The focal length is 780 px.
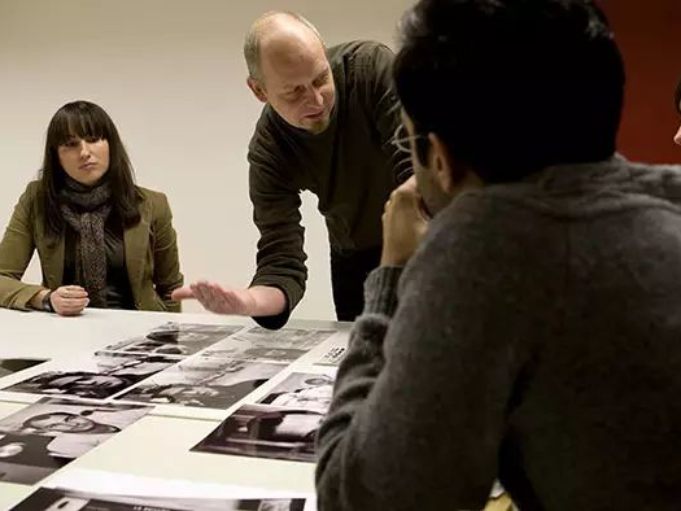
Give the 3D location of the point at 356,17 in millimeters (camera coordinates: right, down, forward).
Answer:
(61, -925, 3039)

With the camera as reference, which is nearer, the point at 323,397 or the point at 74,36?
the point at 323,397

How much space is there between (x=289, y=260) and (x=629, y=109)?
1.55m

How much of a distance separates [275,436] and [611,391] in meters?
0.66

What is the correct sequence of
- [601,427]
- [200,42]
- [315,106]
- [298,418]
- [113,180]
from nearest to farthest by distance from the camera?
[601,427]
[298,418]
[315,106]
[113,180]
[200,42]

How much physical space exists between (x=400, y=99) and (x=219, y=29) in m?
2.69

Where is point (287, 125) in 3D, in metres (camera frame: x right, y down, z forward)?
(-0.12, -0.30, 1.79)

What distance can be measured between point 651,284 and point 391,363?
0.68ft

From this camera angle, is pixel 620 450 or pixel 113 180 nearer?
pixel 620 450

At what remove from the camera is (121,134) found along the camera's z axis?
3.39 m

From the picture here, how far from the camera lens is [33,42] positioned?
11.3ft

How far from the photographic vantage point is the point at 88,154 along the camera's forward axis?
2370 millimetres

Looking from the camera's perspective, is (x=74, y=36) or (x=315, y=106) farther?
(x=74, y=36)

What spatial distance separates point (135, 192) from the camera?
2477 millimetres

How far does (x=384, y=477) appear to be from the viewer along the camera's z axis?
2.03 feet

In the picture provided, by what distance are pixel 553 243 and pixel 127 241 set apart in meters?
2.01

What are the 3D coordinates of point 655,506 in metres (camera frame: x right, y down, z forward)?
(0.24, 0.19, 0.60)

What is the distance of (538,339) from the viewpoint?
58 centimetres

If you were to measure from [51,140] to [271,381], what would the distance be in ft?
4.53

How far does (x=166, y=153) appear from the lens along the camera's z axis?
335cm

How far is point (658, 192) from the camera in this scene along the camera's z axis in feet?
2.05

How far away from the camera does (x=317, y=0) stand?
308 centimetres

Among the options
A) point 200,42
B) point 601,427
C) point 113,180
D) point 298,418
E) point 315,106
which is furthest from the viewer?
point 200,42
